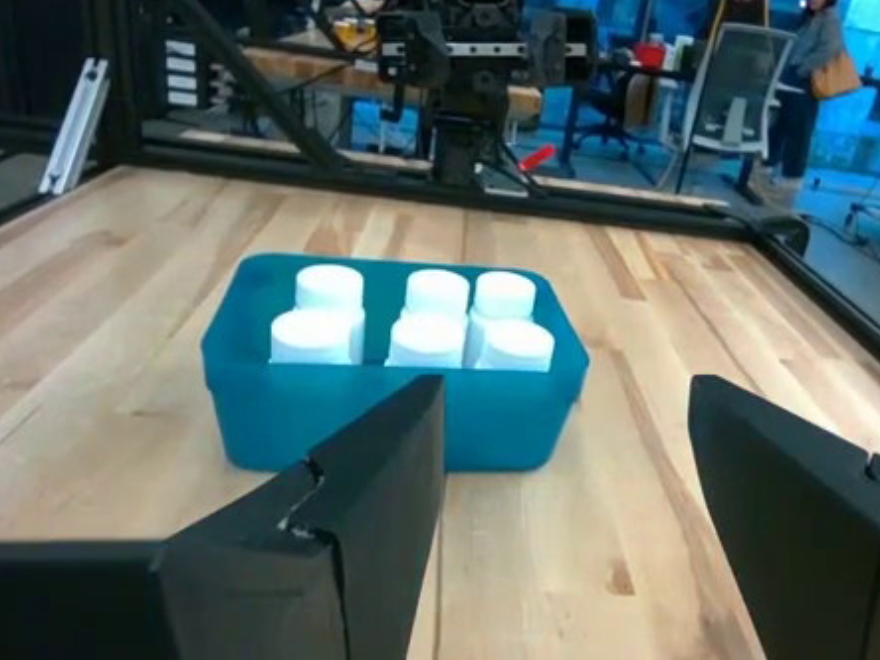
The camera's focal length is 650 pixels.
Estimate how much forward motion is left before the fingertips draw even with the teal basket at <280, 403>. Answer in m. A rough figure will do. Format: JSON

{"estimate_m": 0.16}

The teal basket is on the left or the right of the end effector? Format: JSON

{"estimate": "left"}

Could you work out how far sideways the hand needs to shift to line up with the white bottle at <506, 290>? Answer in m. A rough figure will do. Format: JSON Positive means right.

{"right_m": -0.02}

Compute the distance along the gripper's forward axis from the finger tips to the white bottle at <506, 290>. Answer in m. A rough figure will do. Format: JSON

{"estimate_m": 0.26}

